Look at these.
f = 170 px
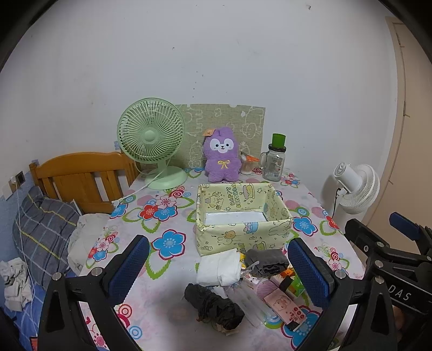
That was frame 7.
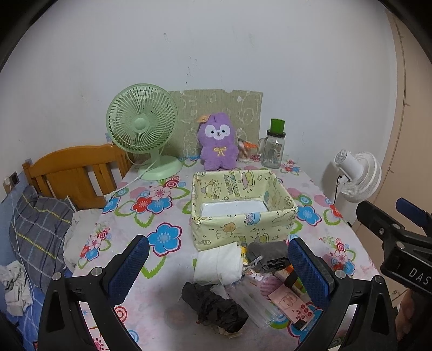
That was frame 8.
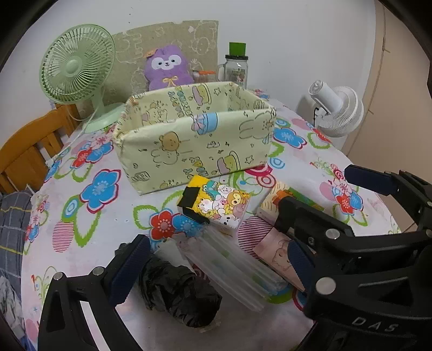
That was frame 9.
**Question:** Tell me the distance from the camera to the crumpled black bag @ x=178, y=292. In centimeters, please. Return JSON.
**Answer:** {"value_cm": 9.8}

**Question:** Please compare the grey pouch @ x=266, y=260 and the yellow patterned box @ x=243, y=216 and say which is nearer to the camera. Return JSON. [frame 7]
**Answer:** {"value": "grey pouch"}

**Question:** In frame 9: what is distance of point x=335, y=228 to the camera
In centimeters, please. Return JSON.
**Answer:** {"value_cm": 6.3}

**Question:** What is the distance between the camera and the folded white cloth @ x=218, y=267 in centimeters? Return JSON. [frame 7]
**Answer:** {"value_cm": 27.4}

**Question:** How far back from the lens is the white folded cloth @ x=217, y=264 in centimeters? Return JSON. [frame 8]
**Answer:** {"value_cm": 24.8}

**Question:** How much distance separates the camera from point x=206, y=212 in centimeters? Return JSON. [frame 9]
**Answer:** {"value_cm": 17.4}

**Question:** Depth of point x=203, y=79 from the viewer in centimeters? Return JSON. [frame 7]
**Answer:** {"value_cm": 55.2}

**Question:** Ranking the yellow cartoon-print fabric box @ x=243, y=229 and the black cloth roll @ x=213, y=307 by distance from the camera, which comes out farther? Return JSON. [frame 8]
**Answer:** {"value": "yellow cartoon-print fabric box"}

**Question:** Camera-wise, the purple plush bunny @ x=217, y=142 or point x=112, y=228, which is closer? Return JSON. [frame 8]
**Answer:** {"value": "point x=112, y=228"}

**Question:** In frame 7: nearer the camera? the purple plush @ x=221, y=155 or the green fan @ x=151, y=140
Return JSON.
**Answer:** {"value": "green fan"}

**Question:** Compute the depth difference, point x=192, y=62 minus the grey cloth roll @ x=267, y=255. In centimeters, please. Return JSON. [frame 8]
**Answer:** {"value_cm": 24.1}

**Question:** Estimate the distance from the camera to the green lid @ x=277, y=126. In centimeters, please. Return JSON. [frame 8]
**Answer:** {"value_cm": 53.3}

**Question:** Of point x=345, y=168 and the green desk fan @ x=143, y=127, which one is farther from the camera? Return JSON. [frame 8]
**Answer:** {"value": "point x=345, y=168"}

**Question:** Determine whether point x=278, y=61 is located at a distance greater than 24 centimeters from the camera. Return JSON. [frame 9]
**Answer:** {"value": true}

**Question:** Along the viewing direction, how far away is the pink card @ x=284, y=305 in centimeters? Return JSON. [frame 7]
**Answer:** {"value_cm": 23.0}

